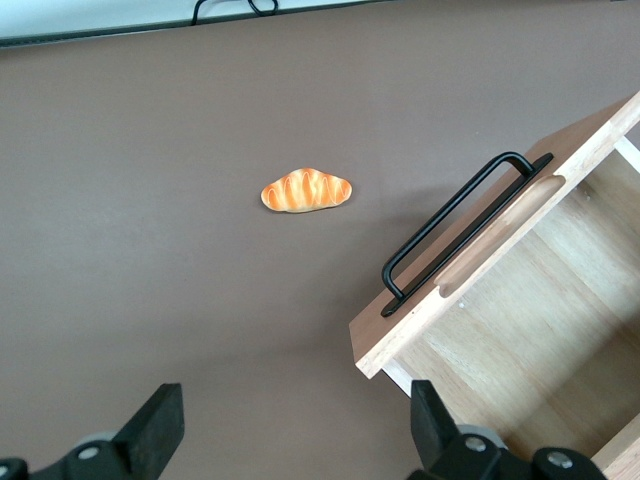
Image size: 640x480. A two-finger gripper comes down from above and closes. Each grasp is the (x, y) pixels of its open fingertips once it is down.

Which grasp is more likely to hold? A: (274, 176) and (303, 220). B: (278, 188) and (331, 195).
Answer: A

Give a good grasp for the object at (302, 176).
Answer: [[305, 162], [308, 217]]

